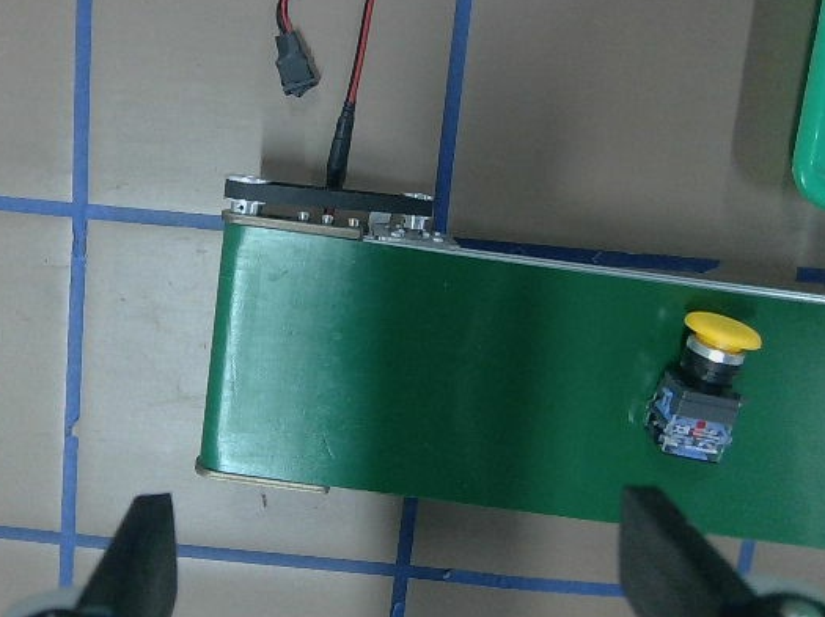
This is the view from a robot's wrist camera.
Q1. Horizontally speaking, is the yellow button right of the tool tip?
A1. Yep

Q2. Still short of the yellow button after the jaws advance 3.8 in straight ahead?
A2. Yep

